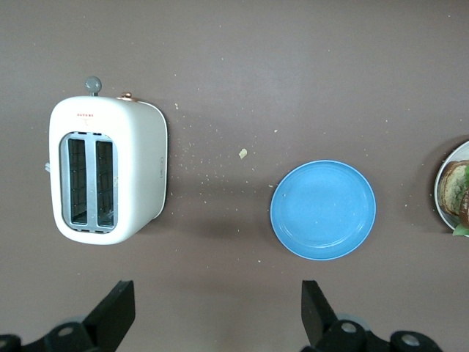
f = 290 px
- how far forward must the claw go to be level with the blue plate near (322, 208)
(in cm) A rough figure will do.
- 39 centimetres more.
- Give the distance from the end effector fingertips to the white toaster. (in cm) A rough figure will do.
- Approximately 35 centimetres.
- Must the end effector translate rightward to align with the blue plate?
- yes
